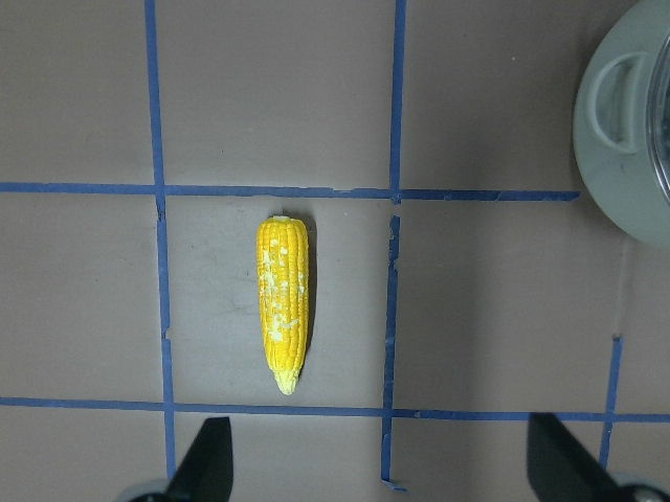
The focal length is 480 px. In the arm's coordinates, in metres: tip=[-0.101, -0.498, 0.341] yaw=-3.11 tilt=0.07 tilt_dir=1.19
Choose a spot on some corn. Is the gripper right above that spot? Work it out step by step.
Corn: at (283, 258)
Spot straight below the gripper: (358, 252)
Error right in the image ≈ -0.073 m
Error up in the image ≈ 0.000 m
Image right, in the arm's axes = (cos(yaw), sin(yaw)) = (cos(-3.11), sin(-3.11)) = (-1.000, -0.032)
Image up, in the arm's axes = (-sin(yaw), cos(yaw)) = (0.032, -1.000)
Move = error right × image right + error up × image up = -0.073 × (-1.000, -0.032) + 0.000 × (0.032, -1.000) = (0.073, 0.002) m
New position = tip + move = (-0.101, -0.498) + (0.073, 0.002) = (-0.028, -0.496) m
Distance to move = √(0.073² + 0.002²) = 0.073 m
Lined up (within 0.02 m)? 0.073 ≥ 0.02, so no
